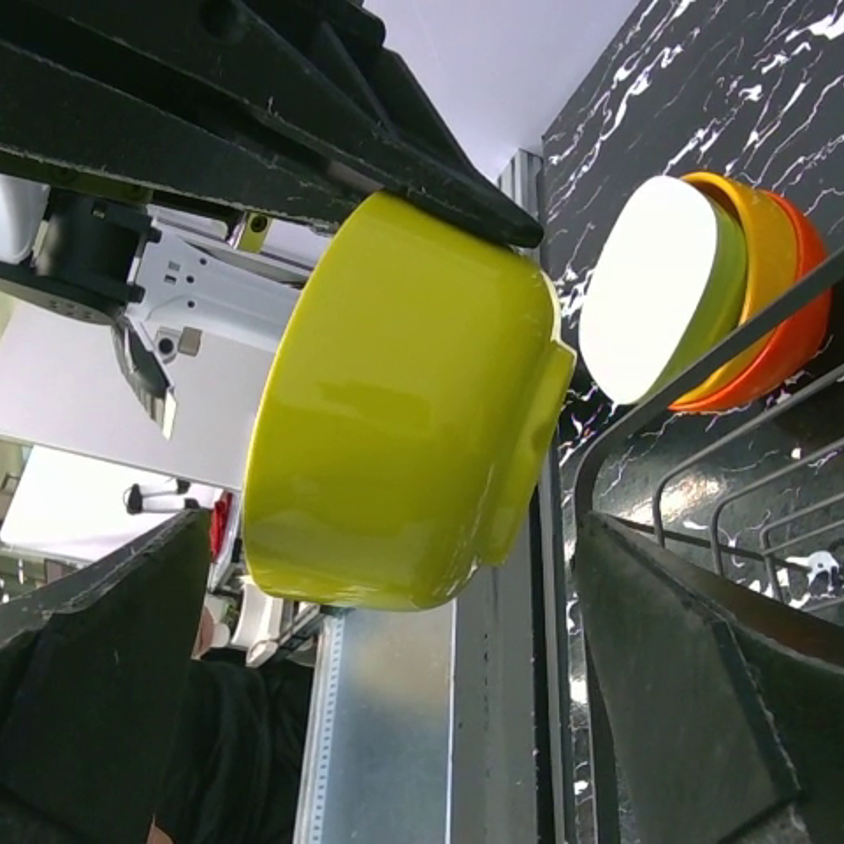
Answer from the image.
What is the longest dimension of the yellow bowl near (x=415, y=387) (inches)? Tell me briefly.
3.4 in.
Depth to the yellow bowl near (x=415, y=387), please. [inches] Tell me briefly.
Looks like 5.3 in.
